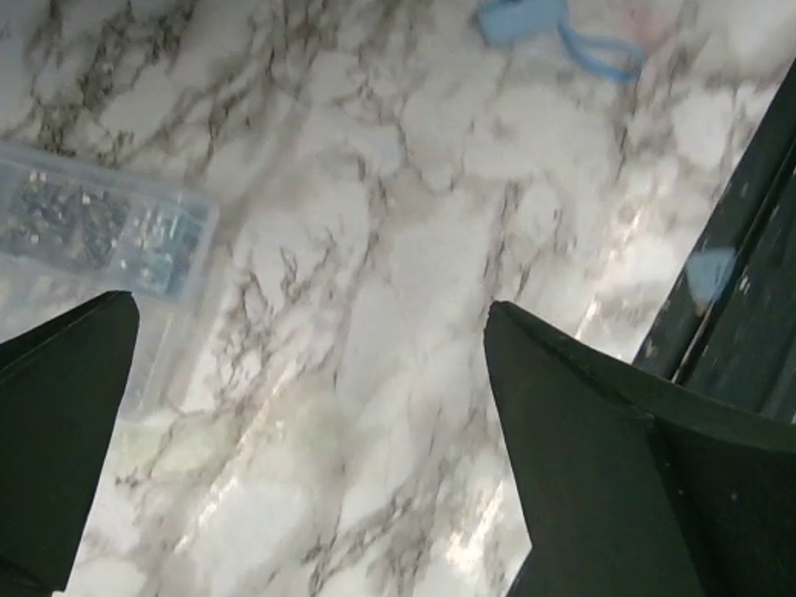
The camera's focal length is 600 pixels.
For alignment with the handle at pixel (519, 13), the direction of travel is right.
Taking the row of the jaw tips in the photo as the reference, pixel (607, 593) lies below it.
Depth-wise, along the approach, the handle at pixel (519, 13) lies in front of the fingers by 28.0 centimetres.
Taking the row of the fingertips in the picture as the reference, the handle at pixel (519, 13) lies above it.
